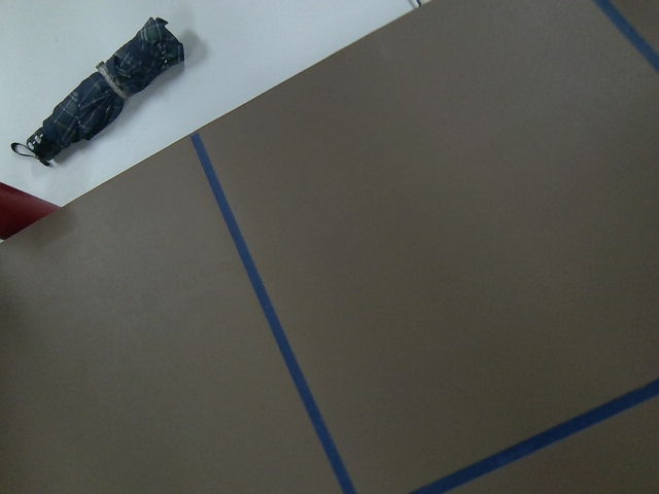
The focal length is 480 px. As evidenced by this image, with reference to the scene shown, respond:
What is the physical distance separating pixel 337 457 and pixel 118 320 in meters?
0.236

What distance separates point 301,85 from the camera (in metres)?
0.460

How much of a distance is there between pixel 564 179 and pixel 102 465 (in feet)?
1.489

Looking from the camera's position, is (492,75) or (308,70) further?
(308,70)

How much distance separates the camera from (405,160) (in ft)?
1.369

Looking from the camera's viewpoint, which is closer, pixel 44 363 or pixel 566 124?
pixel 566 124

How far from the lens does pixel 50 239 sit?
19.18 inches

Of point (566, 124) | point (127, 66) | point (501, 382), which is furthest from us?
point (127, 66)

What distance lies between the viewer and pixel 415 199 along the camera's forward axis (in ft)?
1.331

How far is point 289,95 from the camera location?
461mm

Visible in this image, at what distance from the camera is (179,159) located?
474mm

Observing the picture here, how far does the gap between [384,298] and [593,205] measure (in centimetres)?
17.6

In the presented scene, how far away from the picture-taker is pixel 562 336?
348 mm

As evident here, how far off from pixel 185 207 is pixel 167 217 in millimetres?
21

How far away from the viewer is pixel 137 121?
1.894 ft

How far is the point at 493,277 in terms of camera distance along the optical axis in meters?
0.372

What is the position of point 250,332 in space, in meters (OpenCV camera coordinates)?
(-0.068, 0.071, 0.409)

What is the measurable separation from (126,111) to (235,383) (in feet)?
1.234

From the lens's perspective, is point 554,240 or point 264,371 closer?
point 554,240

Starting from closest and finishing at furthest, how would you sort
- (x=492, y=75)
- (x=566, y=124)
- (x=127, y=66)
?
(x=566, y=124) < (x=492, y=75) < (x=127, y=66)

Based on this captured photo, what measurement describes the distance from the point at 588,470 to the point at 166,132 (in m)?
0.523

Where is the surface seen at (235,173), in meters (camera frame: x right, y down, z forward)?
(-0.090, -0.072, 0.454)

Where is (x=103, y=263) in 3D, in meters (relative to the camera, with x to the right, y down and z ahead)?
(-0.220, 0.014, 0.465)
